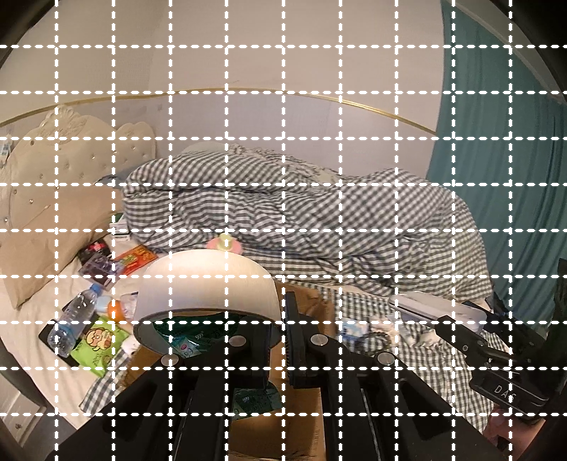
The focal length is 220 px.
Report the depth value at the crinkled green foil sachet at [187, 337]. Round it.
Approximately 11 cm
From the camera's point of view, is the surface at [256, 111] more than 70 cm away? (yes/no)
Yes
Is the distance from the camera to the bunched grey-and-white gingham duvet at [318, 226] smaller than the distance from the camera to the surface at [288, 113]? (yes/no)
Yes
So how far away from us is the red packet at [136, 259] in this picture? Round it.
Approximately 58 cm
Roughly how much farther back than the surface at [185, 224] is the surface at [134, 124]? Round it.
Approximately 56 cm
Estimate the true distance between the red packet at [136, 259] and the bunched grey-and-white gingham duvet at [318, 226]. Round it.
Approximately 55 cm
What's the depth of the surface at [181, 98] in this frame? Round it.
Approximately 120 cm
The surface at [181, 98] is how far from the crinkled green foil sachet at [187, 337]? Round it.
Approximately 166 cm
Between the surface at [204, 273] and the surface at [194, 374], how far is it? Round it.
Approximately 5 cm
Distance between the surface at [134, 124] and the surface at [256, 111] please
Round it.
Approximately 89 cm
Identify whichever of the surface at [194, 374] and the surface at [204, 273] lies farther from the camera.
The surface at [204, 273]
